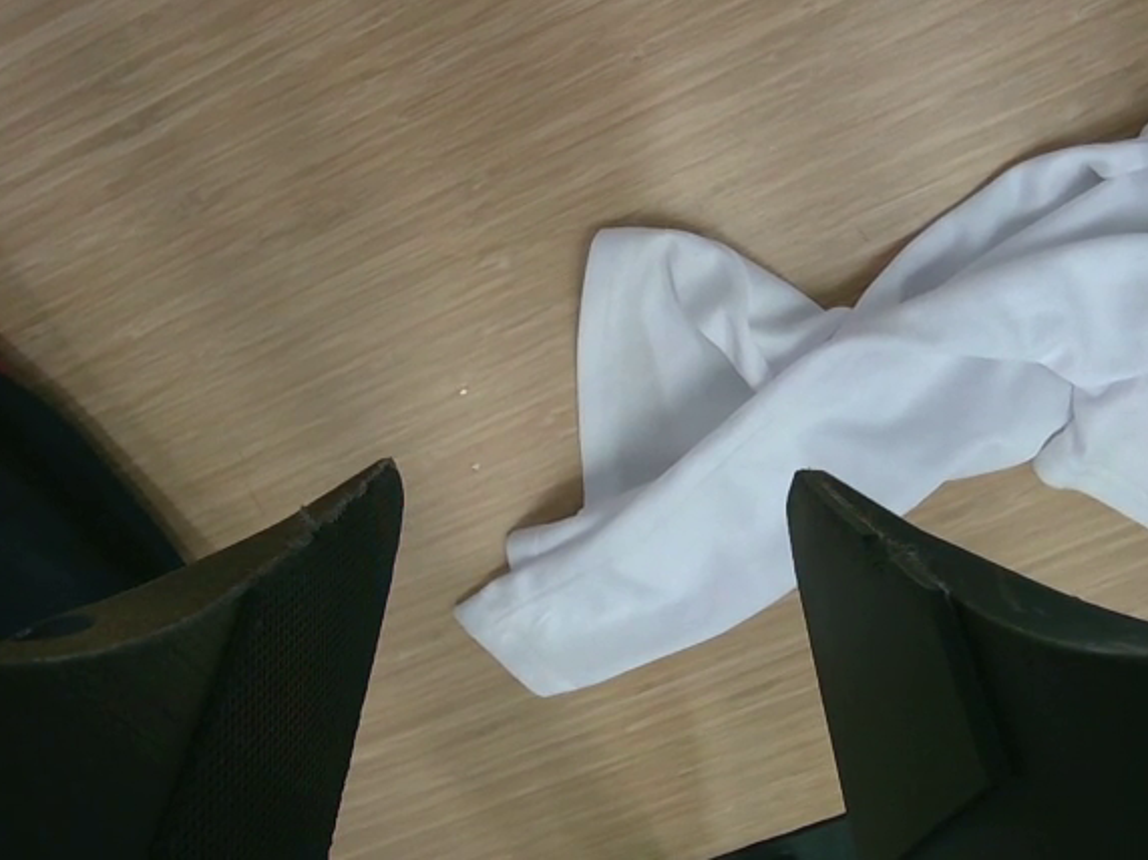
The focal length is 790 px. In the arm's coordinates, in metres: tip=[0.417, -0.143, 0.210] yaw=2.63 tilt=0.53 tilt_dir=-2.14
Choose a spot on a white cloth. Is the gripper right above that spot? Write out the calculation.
White cloth: at (1066, 328)
Going straight down, the gripper lands at: (589, 273)
Gap right in the image ≈ 0.190 m
Gap up in the image ≈ -0.017 m
Image right, in the arm's axes = (cos(yaw), sin(yaw)) = (cos(2.63), sin(2.63)) = (-0.872, 0.490)
Image up, in the arm's axes = (-sin(yaw), cos(yaw)) = (-0.490, -0.872)
Move = gap right × image right + gap up × image up = 0.190 × (-0.872, 0.490) + (-0.017) × (-0.490, -0.872) = (-0.157, 0.108) m
Target = tip + move = (0.417, -0.143) + (-0.157, 0.108) = (0.260, -0.035) m
Distance to move = √((-0.157)² + 0.108²) = 0.191 m
Lined up (within 0.02 m)? 0.191 ≥ 0.02, so no
